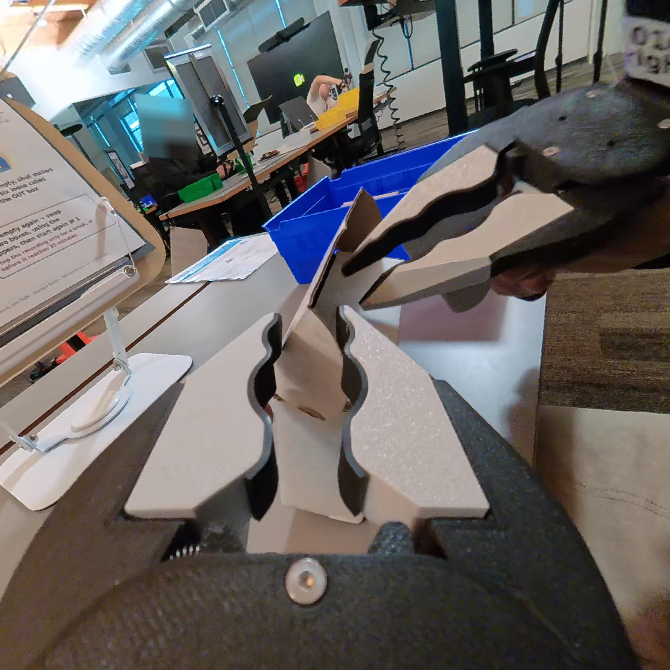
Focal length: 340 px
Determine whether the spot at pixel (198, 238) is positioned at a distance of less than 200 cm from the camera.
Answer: no
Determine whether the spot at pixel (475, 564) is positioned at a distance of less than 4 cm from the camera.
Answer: no
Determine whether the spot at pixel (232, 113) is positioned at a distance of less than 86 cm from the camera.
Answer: no
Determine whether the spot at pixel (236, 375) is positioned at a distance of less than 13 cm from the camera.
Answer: yes
